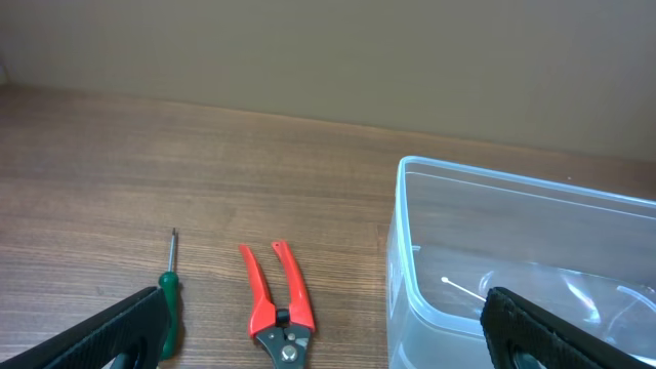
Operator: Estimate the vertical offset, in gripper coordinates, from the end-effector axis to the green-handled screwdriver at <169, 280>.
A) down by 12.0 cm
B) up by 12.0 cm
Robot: A) down by 12.0 cm
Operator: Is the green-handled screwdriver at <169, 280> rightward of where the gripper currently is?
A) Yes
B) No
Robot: B) No
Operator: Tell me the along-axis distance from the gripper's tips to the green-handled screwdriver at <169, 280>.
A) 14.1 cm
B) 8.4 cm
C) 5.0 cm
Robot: A) 14.1 cm
